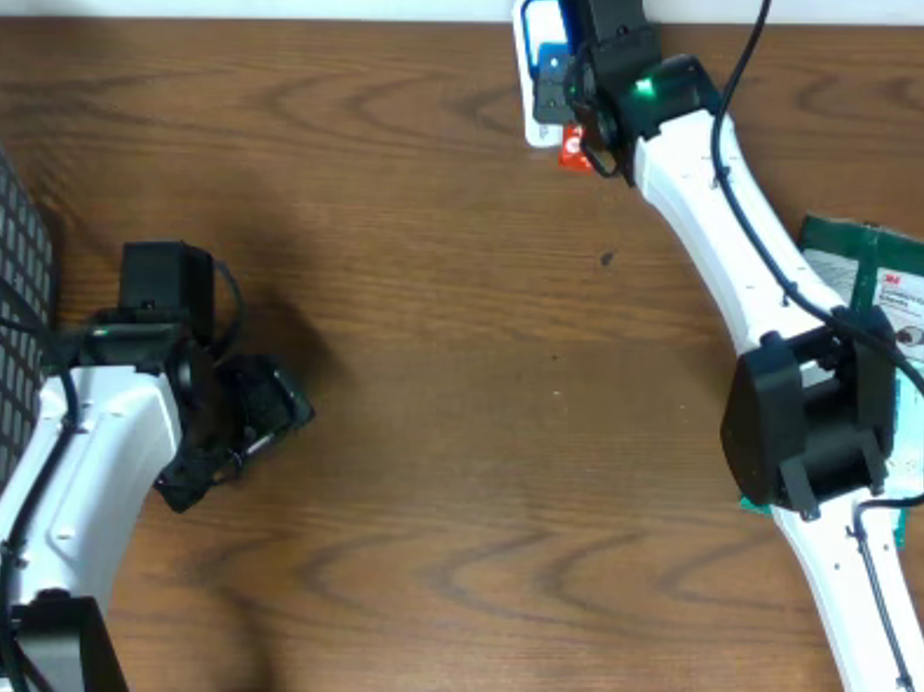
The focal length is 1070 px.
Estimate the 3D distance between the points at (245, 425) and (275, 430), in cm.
2.3
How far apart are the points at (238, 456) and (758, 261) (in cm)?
39.1
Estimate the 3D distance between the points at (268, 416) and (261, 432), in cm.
1.3
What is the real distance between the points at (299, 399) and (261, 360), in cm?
4.6
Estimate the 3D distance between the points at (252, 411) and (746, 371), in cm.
36.3
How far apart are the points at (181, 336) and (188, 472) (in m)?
0.180
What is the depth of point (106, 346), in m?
0.603
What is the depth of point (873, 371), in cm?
63.3
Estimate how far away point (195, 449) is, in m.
0.729
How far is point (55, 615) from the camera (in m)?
0.430
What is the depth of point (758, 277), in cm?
65.2
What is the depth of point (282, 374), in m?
0.807
